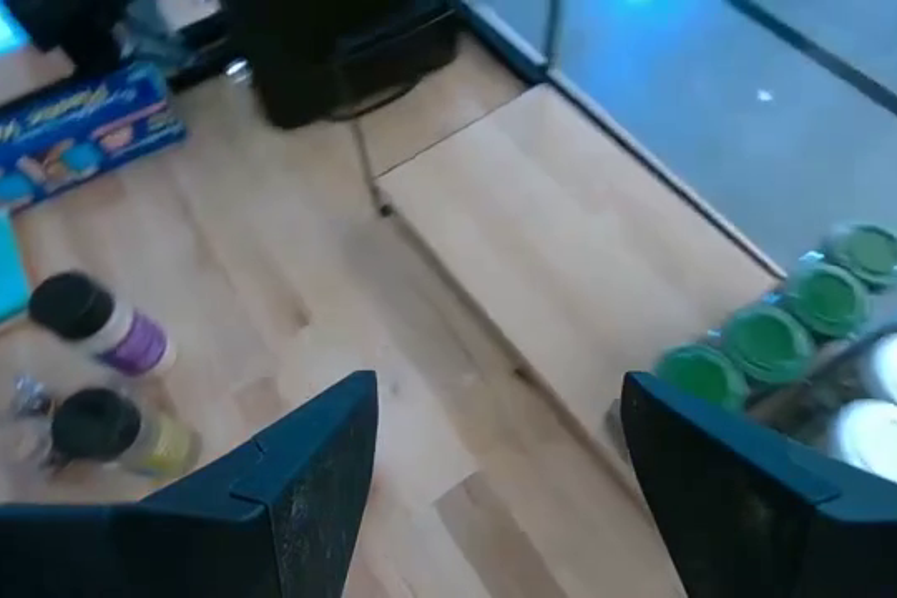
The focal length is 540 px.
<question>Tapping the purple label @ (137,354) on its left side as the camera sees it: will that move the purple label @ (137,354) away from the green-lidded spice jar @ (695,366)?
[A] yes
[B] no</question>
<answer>B</answer>
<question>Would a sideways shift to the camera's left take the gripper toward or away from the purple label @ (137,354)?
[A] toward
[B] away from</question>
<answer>A</answer>
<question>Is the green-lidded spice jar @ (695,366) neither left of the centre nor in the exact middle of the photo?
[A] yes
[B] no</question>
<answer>A</answer>
